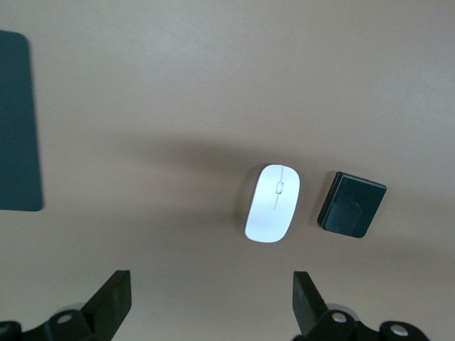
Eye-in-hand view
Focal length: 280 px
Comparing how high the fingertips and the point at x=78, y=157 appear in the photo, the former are lower.
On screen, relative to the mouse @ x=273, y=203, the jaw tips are lower.
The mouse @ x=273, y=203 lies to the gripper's right.
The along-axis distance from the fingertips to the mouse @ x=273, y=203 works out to 203mm.
